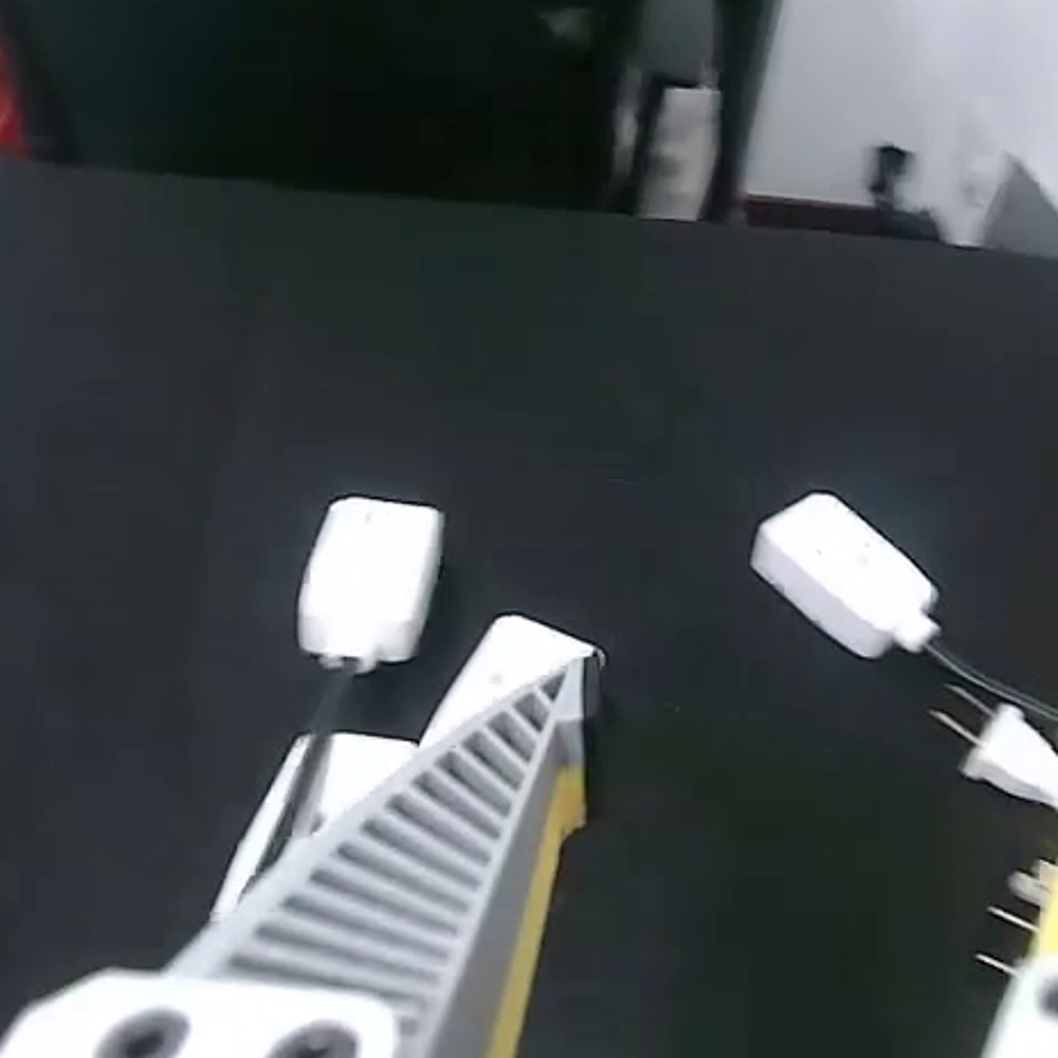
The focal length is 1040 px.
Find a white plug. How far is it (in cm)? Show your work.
Pixel: (368, 580)
Opposite edges: (306, 565), (427, 598)
Span in pixels = √((427 - 306)² + (598 - 565)²) = 125 px
Physical span ≈ 3.3 cm
Distance = focal length · physical span / span in pixels = 1040 · 3.3 / 125 = 27.5 cm
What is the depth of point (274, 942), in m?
0.082
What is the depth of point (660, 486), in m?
0.344
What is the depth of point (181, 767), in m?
0.253
